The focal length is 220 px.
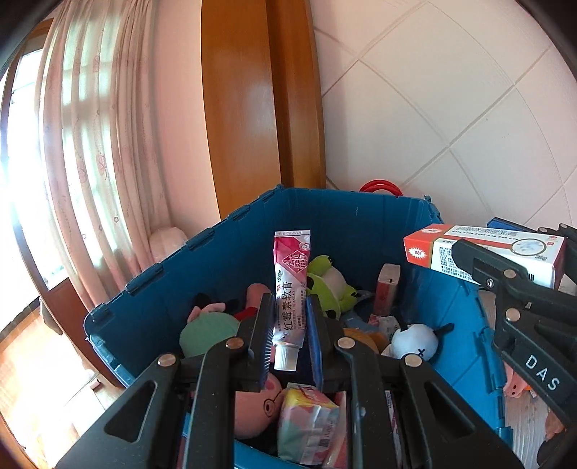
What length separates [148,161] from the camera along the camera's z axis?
101.9 centimetres

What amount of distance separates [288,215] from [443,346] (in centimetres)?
48.0

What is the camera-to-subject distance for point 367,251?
22.31 inches

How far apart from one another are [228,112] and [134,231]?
76.5 centimetres

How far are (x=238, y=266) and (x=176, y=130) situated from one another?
1015 mm

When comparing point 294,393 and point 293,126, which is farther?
point 293,126

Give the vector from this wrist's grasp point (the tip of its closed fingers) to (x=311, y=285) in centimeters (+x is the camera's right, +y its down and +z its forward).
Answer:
(4.4, 4.2, 27.4)

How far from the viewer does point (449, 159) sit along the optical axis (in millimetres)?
534

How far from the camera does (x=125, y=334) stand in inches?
7.80

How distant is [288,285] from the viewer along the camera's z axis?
0.400 ft

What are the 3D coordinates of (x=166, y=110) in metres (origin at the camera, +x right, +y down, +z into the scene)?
(-0.688, -0.756, 0.956)

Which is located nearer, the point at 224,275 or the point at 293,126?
the point at 224,275

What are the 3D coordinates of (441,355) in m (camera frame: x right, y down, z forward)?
(0.179, 0.129, 0.187)

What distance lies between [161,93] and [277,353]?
1427 mm

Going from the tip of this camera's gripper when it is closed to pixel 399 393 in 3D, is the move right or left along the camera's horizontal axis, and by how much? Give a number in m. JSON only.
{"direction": "right", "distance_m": 0.038}

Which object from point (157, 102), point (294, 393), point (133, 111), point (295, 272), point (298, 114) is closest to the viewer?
point (295, 272)

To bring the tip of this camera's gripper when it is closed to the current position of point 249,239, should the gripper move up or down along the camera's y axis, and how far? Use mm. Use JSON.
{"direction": "up", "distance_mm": 44}

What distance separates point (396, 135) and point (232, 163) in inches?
22.12

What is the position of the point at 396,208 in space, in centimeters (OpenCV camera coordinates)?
(27.0, -8.8, 49.8)

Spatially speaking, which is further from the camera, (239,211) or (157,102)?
(157,102)

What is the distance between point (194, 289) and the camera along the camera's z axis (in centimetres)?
31.4

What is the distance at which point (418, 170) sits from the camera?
1.977 ft

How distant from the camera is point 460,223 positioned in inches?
23.50

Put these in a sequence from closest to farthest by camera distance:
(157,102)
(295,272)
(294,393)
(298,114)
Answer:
(295,272), (294,393), (298,114), (157,102)

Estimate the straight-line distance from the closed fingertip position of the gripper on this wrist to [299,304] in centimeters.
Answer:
1.5

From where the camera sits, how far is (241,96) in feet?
1.939

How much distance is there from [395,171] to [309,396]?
2.264 feet
